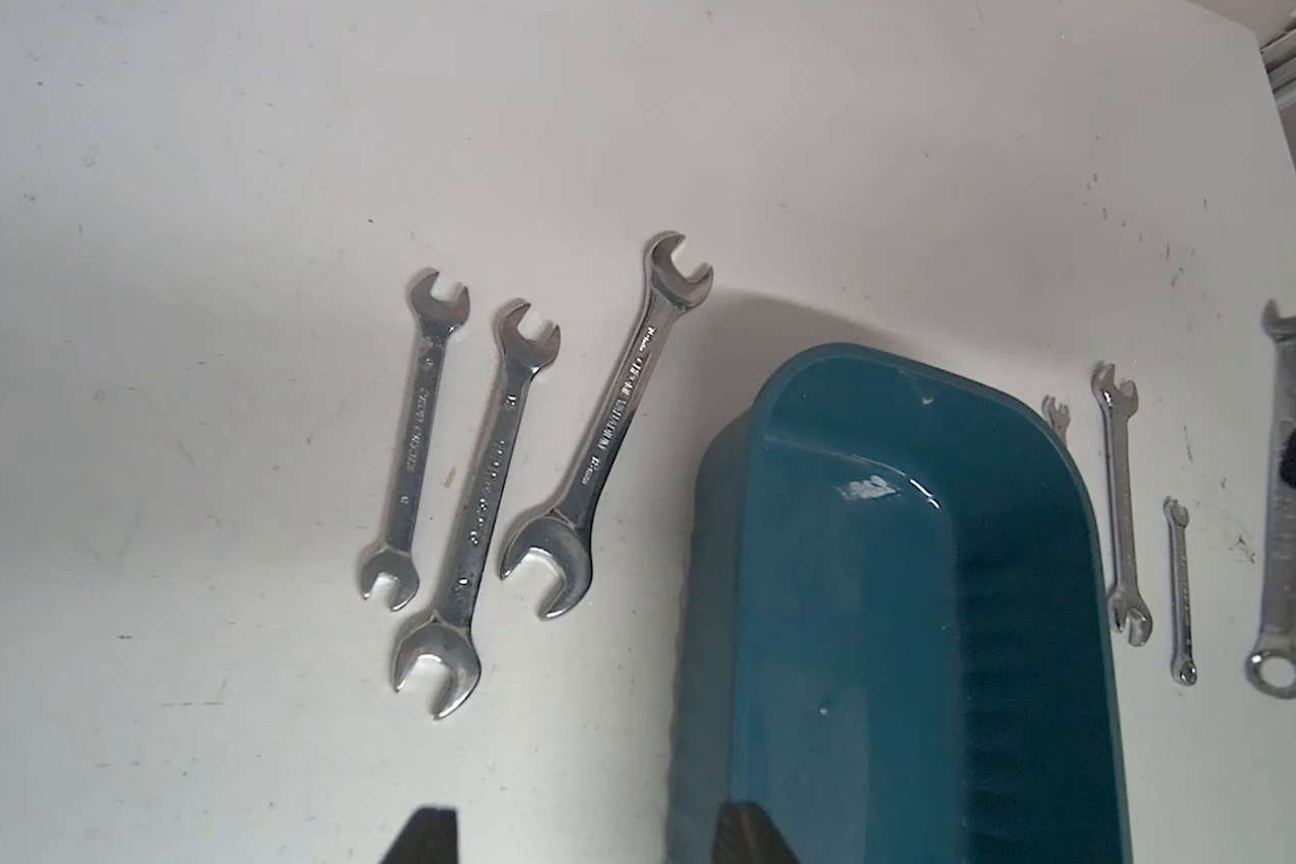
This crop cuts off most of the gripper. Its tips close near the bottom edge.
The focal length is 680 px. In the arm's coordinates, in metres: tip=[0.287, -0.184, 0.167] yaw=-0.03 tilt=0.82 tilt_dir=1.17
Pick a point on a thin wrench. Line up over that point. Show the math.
Thin wrench: pixel (1112, 396)
Spot straight below the gripper: (429, 731)
Error right in the picture ≈ 0.390 m
Error up in the picture ≈ 0.164 m
Picture right, in the arm's axes = (cos(yaw), sin(yaw)) = (cos(-0.03), sin(-0.03)) = (1.000, -0.030)
Picture up, in the arm's axes = (-sin(yaw), cos(yaw)) = (0.030, 1.000)
Move = error right * picture right + error up * picture up = 0.390 * (1.000, -0.030) + 0.164 * (0.030, 1.000) = (0.395, 0.152) m
Goal = tip + move = (0.287, -0.184) + (0.395, 0.152) = (0.682, -0.032) m
Length of the move = sqrt(0.395^2 + 0.152^2) = 0.423 m
Lined up before moving (within 0.02 m)? 0.423 >= 0.02, so no
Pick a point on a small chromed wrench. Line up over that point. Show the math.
Small chromed wrench: pixel (436, 637)
Spot straight below the gripper: (429, 731)
Error right in the picture ≈ -0.001 m
Error up in the picture ≈ 0.029 m
Picture right, in the arm's axes = (cos(yaw), sin(yaw)) = (cos(-0.03), sin(-0.03)) = (1.000, -0.030)
Picture up, in the arm's axes = (-sin(yaw), cos(yaw)) = (0.030, 1.000)
Move = error right * picture right + error up * picture up = -0.001 * (1.000, -0.030) + 0.029 * (0.030, 1.000) = (0.000, 0.029) m
Goal = tip + move = (0.287, -0.184) + (0.000, 0.029) = (0.287, -0.155) m
Length of the move = sqrt(0.000^2 + 0.029^2) = 0.029 m
Lined up before moving (within 0.02 m)? 0.029 >= 0.02, so no
